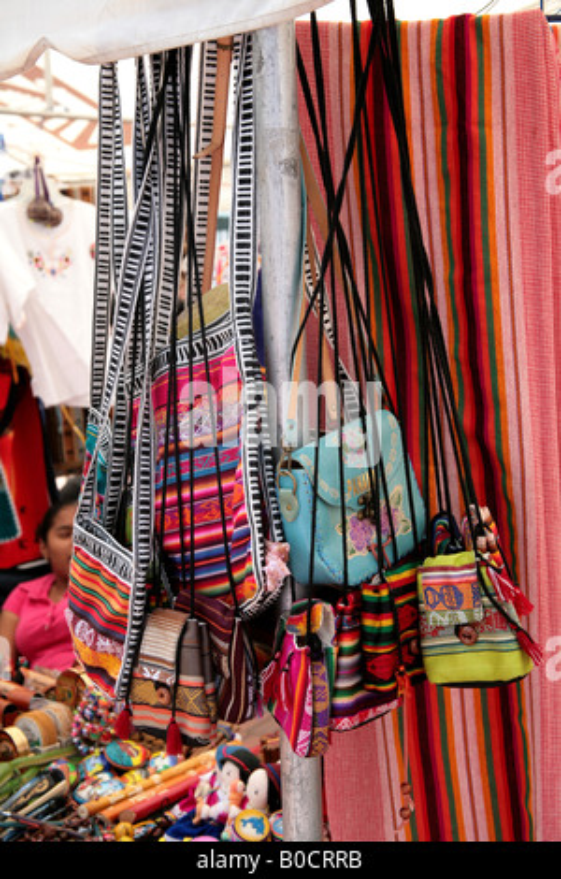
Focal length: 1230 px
Depth reading at the spot at pixel (96,618)?
Answer: 1.48 meters
For this image, determine the depth of the drawstring bag at (470,623).
Answer: 1.41 meters
Determine the distance from the multicolored striped woven bag at (101,479) to the turquoise embroidered bag at (352,505).
Answer: 0.34 meters
delta depth the multicolored striped woven bag at (101,479) vs the pink striped bag at (302,677)?
Answer: 0.23 meters
What depth does the camera see the turquoise embroidered bag at (352,505) at?
Answer: 1.43 meters
i need the depth for the spot at pixel (358,537)
Answer: 1.44 meters
Compute the norm of the vector from the drawstring bag at (470,623) to the pink striped bag at (302,677).
Answer: 0.21 meters
